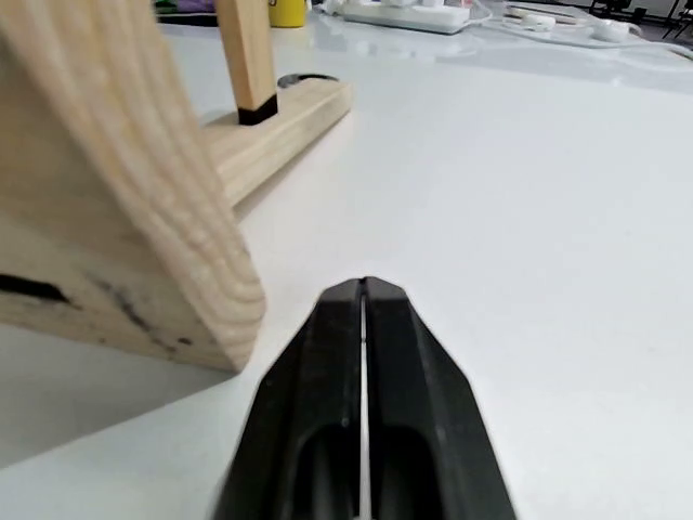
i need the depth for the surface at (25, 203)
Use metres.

The surface at (25, 203) sits about 0.068m away.

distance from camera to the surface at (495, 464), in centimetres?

Close to 5.3cm.

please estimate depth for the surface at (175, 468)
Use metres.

I'd say 0.085m.

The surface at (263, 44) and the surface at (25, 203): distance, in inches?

Roughly 6.2in.

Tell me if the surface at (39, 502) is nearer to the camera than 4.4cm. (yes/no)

no

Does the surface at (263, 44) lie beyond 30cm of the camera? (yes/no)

no

